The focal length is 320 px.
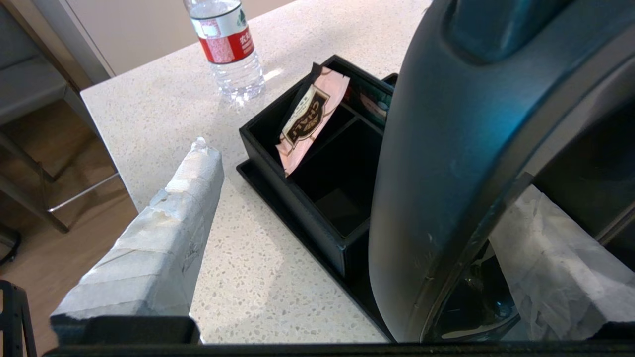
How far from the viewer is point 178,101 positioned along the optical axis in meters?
0.46

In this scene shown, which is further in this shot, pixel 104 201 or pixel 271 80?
pixel 104 201

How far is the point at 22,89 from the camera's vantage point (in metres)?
1.08

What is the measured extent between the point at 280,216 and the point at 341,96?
11.8cm

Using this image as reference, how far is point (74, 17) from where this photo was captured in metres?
1.16

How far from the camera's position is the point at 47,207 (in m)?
1.37

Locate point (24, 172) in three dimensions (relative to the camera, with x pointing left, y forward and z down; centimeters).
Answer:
(141.7, 153.4, -2.9)

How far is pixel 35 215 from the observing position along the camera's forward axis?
1.37 meters

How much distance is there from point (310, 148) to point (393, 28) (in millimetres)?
384

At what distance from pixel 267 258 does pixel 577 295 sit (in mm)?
240

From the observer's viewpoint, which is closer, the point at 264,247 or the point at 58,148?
the point at 264,247

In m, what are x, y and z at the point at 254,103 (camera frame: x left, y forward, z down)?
(0.088, 0.438, -0.102)

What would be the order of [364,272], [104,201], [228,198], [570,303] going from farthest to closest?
[104,201] > [228,198] > [364,272] > [570,303]

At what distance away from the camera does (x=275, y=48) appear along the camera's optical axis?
1.755ft

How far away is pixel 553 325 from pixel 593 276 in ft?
0.05

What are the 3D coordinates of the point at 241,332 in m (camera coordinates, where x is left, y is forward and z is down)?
(0.059, 0.243, 0.117)

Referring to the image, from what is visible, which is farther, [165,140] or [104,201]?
[104,201]

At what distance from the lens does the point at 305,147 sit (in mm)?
247

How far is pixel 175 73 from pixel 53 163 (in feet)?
4.91

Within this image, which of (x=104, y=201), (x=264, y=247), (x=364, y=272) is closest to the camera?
(x=364, y=272)

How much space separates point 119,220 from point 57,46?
0.75 metres

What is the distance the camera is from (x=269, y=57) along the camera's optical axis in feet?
1.69

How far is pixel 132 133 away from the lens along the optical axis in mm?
428
